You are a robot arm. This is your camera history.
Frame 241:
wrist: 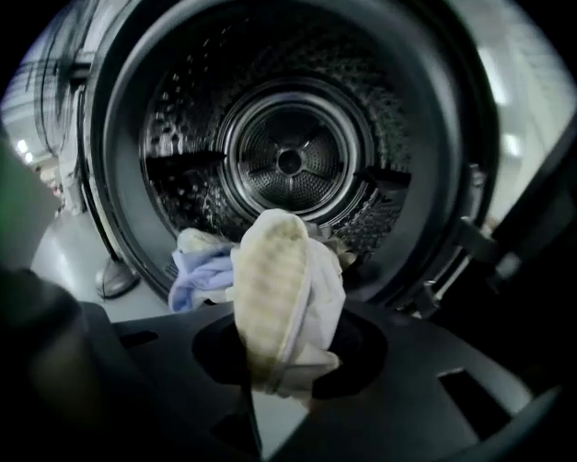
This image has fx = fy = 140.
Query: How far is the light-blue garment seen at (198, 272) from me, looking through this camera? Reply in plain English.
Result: I'd estimate 177 mm.
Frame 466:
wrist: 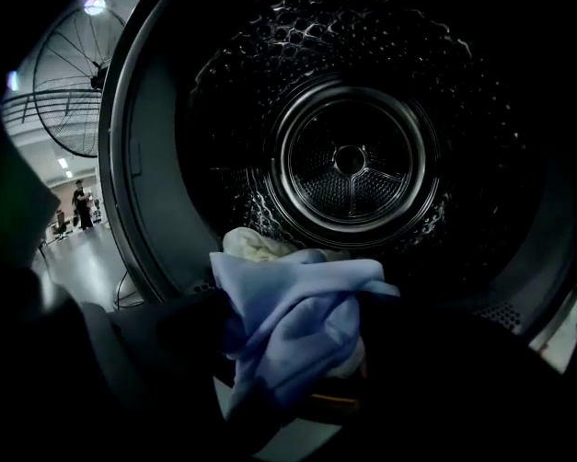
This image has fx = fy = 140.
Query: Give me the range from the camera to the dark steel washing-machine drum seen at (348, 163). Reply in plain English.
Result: That's 388 mm.
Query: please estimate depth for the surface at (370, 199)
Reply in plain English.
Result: Looks like 395 mm.
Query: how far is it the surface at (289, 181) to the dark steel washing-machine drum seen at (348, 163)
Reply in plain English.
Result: Just about 202 mm.
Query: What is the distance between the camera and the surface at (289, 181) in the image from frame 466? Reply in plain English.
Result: Around 452 mm.
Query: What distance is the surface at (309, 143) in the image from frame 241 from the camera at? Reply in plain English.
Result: 440 mm, roughly.
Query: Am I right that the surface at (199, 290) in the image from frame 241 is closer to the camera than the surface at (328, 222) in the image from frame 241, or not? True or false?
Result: true
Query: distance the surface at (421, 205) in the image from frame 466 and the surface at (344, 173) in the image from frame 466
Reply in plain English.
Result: 263 mm or so.
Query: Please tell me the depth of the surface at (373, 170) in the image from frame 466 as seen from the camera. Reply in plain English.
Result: Somewhere near 370 mm.
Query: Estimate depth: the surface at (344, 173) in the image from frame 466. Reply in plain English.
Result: 403 mm.
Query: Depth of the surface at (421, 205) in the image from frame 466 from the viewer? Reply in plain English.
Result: 318 mm from the camera.
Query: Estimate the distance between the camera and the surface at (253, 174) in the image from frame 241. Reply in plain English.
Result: Roughly 512 mm.
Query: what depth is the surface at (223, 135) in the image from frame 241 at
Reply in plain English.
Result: Maybe 418 mm.
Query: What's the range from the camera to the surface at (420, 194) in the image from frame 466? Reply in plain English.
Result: Close to 315 mm.
